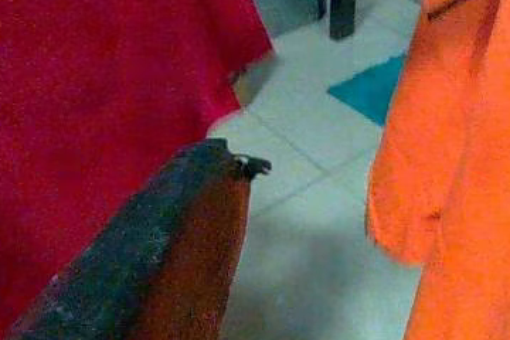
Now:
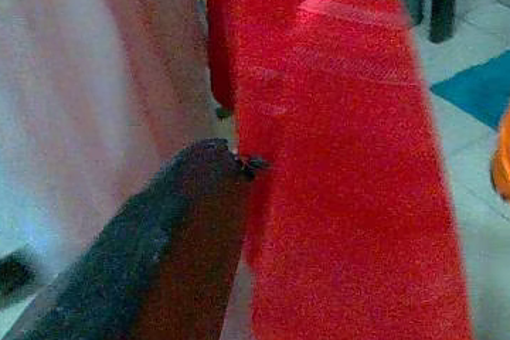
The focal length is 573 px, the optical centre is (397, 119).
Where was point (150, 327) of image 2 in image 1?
on the gripper
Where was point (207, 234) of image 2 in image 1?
on the gripper
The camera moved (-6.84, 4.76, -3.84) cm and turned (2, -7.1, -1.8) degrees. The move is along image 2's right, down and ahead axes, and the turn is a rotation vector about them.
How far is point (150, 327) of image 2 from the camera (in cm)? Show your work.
Match in image 1: it moves with the camera, so can't triangulate
Depth by eye ≈ 6.3 cm
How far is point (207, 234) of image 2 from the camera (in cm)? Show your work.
Match in image 1: it moves with the camera, so can't triangulate
Depth by eye ≈ 8.0 cm
